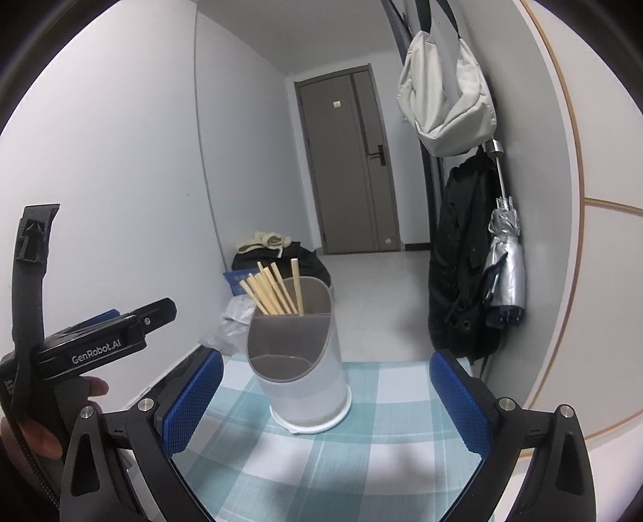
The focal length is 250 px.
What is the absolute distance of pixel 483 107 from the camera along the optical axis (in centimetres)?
27.7

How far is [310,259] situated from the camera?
143.3 centimetres

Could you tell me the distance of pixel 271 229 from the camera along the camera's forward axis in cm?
189.7

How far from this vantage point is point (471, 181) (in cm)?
37.8

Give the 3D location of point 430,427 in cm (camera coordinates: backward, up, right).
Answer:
(-24.8, -18.5, 12.6)

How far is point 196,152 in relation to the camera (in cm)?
112.7

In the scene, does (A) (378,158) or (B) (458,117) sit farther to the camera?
(A) (378,158)

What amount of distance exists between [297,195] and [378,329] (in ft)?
5.471

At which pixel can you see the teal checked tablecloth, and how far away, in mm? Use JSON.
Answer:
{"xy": [361, 453], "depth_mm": 235}

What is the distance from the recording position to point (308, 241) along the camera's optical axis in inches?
101.18

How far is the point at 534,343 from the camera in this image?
28.9 centimetres

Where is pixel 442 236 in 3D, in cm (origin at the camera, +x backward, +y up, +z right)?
(-42.5, 7.8, 21.3)

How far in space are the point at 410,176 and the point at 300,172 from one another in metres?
1.116

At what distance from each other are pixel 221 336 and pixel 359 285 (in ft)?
3.391

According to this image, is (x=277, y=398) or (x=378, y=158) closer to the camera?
(x=277, y=398)

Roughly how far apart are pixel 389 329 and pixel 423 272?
0.841 meters

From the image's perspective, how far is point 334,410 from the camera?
27.9cm

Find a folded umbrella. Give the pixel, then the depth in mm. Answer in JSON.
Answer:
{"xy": [504, 276], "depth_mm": 331}

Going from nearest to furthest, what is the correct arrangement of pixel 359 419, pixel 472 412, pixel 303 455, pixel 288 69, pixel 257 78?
pixel 472 412
pixel 303 455
pixel 359 419
pixel 257 78
pixel 288 69
